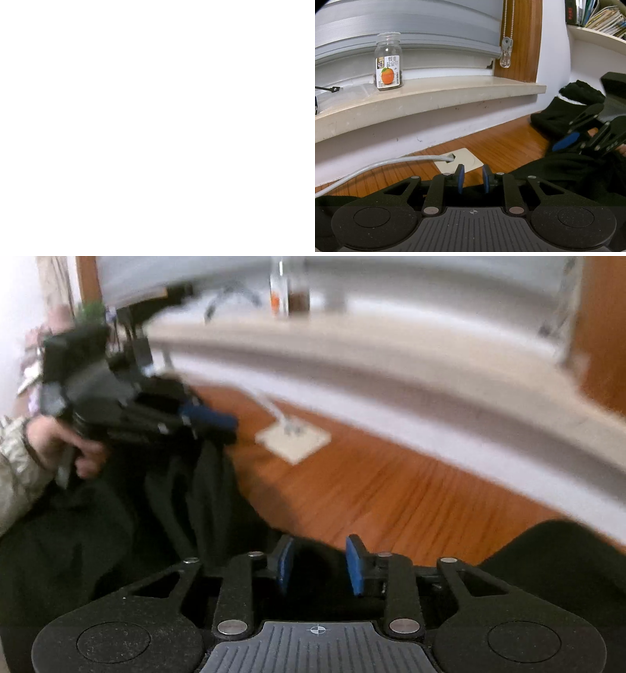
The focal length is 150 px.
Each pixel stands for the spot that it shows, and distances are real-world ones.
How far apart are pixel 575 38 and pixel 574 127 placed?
83.3cm

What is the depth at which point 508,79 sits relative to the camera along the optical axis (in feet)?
1.29

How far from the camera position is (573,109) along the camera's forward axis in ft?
1.75

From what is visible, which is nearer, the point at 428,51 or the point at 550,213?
the point at 550,213

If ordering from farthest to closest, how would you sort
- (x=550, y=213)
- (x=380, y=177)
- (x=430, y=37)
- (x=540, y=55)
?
(x=540, y=55) → (x=430, y=37) → (x=380, y=177) → (x=550, y=213)

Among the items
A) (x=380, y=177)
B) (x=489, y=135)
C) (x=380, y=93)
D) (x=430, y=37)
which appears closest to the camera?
(x=380, y=93)

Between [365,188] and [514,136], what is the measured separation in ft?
1.02

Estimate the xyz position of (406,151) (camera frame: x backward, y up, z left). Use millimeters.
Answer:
(-226, -31, 113)

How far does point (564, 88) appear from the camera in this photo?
0.63 meters

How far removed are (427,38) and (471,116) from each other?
0.605ft

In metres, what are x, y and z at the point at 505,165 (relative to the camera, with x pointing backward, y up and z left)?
(-0.230, -0.053, -0.051)

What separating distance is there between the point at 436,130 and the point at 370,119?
0.434 ft

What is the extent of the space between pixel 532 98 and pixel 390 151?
444 mm

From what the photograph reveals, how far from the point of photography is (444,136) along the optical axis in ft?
0.89

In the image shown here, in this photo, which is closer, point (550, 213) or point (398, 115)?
point (550, 213)

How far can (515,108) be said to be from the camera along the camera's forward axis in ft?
1.33

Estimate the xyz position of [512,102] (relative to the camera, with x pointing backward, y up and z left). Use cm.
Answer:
(-38.7, 8.2, -10.6)

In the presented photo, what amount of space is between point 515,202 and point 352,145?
21.7cm

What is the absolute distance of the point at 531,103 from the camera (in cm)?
47.0

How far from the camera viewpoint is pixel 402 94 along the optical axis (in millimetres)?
155

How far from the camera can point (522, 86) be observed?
31.9 cm

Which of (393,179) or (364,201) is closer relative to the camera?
(364,201)

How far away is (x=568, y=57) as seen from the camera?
0.63 meters
